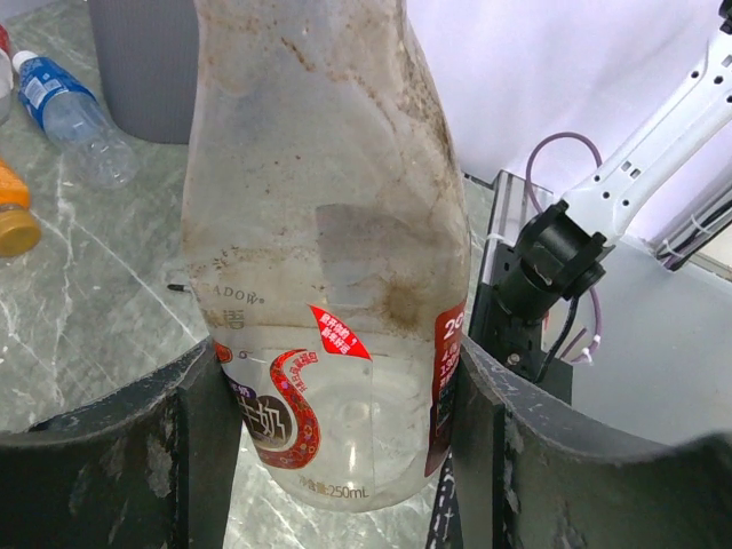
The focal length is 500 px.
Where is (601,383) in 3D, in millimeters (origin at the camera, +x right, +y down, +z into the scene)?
(269, 125, 559)

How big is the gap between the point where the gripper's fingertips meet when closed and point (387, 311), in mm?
57

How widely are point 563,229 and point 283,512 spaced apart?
1.168ft

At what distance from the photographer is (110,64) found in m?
0.527

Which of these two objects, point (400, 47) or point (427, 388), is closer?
point (400, 47)

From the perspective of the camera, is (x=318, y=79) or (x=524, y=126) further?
(x=524, y=126)

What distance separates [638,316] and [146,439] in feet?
2.353

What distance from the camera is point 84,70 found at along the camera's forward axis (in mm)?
633

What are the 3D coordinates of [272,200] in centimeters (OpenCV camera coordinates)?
(-1.6, -1.2, 8.3)

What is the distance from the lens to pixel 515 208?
0.738 meters

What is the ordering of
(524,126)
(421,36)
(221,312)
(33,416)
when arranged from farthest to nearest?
(524,126)
(421,36)
(33,416)
(221,312)

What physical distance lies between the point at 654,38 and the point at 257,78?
71.5cm

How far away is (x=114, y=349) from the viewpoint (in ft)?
1.346

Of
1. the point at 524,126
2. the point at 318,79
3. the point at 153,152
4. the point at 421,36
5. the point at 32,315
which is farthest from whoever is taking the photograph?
the point at 524,126

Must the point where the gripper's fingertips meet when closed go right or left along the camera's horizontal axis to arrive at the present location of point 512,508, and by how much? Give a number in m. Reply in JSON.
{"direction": "right", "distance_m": 0.026}

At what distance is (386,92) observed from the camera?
7.5cm

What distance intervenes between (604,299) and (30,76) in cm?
73.3

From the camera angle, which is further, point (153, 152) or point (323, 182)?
point (153, 152)

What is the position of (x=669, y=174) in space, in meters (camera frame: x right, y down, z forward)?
(0.267, -0.088, 0.430)

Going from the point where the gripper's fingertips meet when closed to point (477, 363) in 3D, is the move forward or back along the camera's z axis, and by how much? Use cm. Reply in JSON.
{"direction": "back", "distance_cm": 4.0}

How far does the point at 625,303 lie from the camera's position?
2.215ft

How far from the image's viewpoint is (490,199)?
739mm

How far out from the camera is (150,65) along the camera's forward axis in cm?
51.3

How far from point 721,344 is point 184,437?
2.644 ft

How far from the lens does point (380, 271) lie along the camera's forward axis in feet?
0.292

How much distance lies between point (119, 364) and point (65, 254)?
0.421 feet

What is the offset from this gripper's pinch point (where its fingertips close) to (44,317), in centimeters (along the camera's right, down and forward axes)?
(-26.3, 1.7, 26.0)
